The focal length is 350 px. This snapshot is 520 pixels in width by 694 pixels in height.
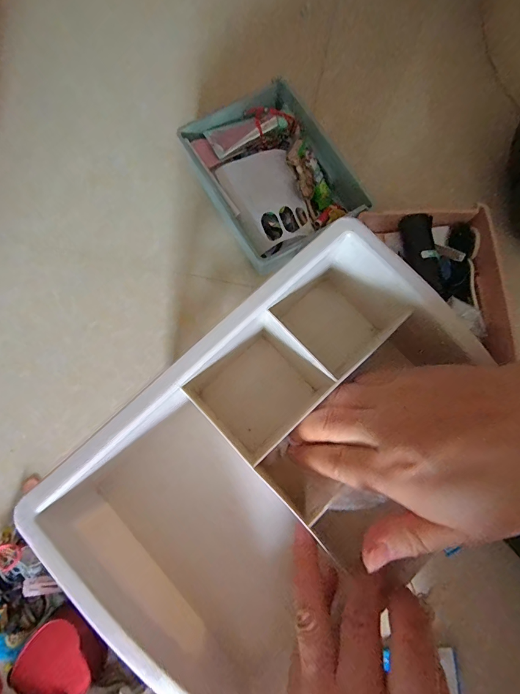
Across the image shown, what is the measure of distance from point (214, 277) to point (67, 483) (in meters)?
0.394

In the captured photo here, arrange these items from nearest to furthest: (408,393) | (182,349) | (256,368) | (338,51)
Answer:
(408,393) < (256,368) < (182,349) < (338,51)

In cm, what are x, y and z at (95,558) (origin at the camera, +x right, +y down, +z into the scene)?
(-9.6, 12.2, 20.4)

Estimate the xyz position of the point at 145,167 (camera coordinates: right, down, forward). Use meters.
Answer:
(-0.190, -0.297, 0.585)

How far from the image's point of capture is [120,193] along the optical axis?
0.577 meters

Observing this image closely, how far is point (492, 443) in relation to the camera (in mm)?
168

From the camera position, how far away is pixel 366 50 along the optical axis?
0.819 meters

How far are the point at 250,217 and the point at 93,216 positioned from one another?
26.3 centimetres

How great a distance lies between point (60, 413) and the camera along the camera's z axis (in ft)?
1.674

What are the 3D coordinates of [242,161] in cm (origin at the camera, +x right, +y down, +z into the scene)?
(-2.7, -28.0, 53.6)

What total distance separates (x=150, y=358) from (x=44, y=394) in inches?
6.46

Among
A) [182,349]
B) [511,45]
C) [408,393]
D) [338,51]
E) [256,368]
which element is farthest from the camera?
[338,51]

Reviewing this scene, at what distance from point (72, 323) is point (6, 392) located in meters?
0.136

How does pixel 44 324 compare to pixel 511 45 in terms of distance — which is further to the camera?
pixel 511 45

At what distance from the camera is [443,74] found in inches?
29.19

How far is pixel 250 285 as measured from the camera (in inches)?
21.43

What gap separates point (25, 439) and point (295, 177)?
54.6cm

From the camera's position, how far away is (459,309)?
1.664 feet

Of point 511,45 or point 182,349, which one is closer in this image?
point 182,349

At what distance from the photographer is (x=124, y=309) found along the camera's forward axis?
0.543 m

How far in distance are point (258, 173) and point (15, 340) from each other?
44.4 cm

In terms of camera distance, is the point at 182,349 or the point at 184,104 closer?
the point at 182,349

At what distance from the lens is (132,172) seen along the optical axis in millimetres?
584
